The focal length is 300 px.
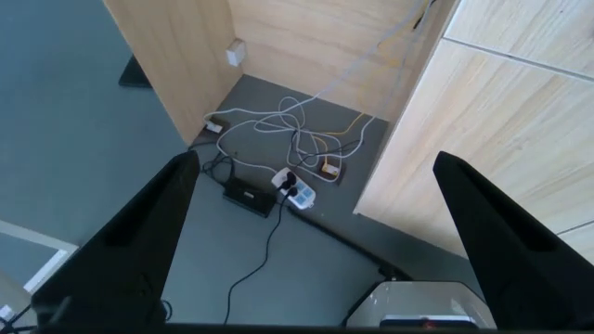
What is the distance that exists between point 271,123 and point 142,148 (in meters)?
0.506

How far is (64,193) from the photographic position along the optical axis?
42.55 inches

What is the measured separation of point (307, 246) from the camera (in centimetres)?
104.5

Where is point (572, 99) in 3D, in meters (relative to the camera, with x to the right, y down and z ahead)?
(0.402, -0.110, 0.452)

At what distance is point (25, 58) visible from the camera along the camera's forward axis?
1.362 m

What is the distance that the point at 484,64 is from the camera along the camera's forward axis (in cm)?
46.0

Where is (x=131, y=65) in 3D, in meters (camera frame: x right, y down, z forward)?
(-0.725, -0.474, 1.325)

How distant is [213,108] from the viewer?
1.242 m

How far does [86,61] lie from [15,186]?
2.010 feet

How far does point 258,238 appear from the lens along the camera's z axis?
104.7 centimetres

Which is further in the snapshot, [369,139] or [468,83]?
[369,139]

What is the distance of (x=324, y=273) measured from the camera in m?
1.007

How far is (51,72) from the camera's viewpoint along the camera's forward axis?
132.9 centimetres

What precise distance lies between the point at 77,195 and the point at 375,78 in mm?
1136

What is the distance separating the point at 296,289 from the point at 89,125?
40.40 inches

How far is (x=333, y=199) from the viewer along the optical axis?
43.99 inches

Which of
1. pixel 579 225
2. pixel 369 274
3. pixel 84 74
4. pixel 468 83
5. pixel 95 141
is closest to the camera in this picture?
pixel 468 83

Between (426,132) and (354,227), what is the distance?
0.534 meters

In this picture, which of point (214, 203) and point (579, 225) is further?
point (214, 203)

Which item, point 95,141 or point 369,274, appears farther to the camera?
point 95,141

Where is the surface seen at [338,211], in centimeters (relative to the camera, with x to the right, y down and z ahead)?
(14.3, 13.2, 110.1)

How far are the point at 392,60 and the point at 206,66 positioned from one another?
652 mm

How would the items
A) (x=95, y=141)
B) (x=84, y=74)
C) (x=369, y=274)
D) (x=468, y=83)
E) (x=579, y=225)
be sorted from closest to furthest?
(x=468, y=83), (x=579, y=225), (x=369, y=274), (x=95, y=141), (x=84, y=74)
